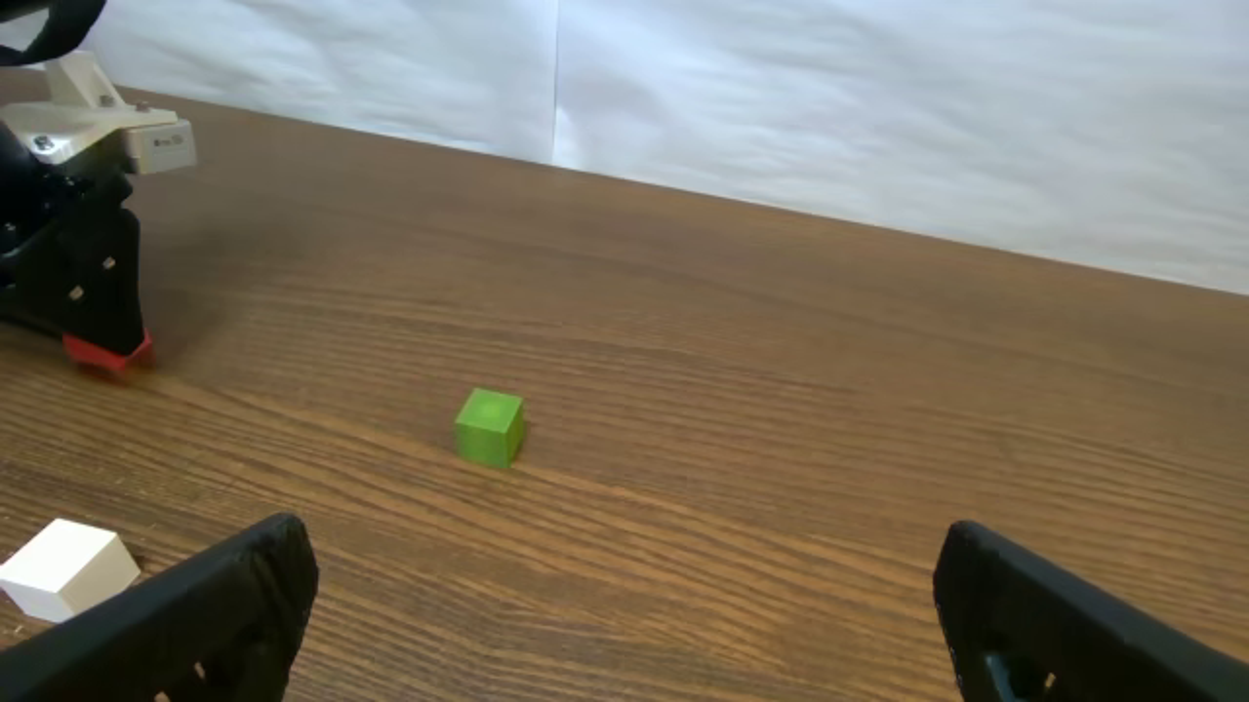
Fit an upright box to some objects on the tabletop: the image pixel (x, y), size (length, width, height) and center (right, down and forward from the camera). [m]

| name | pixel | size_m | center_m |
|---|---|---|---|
| green cube | [490, 426] | [0.030, 0.027, 0.024] | [-0.067, 0.041, 0.328] |

